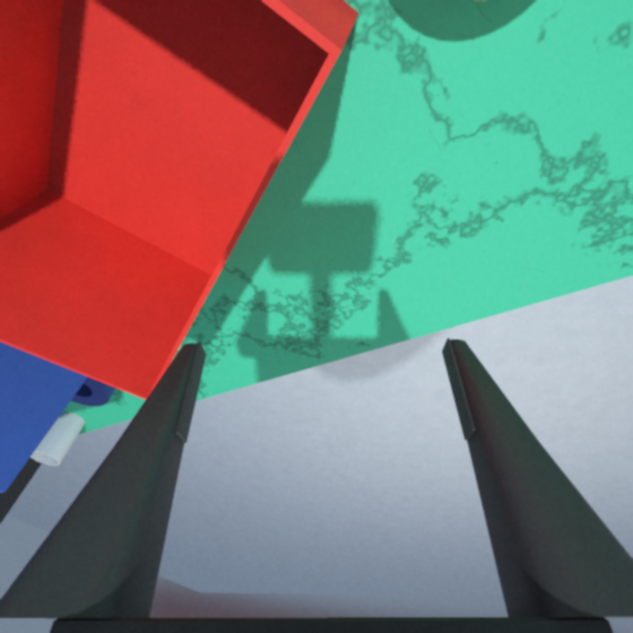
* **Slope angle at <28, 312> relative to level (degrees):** 90
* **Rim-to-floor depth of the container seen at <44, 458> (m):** 0.052
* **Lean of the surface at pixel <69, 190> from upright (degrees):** 90
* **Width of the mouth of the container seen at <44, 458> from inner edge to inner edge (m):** 0.033
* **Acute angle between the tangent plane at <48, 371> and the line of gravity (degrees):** 0
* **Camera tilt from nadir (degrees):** 43
